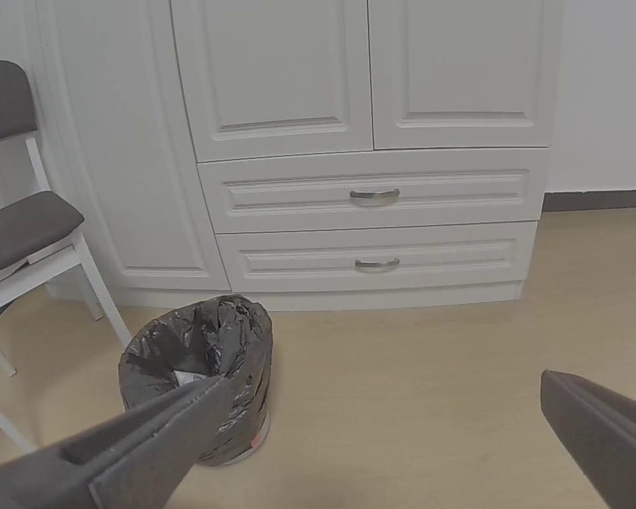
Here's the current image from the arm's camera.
nearer item, the spot at x=367, y=52 vs the spot at x=142, y=88 = the spot at x=367, y=52
the spot at x=497, y=7 camera range = 47 centimetres
depth of the spot at x=103, y=17 = 58 centimetres
depth to the spot at x=585, y=42 = 82 centimetres
the spot at x=419, y=70 depth from viewpoint = 57 centimetres
the spot at x=333, y=218 z-depth = 77 centimetres
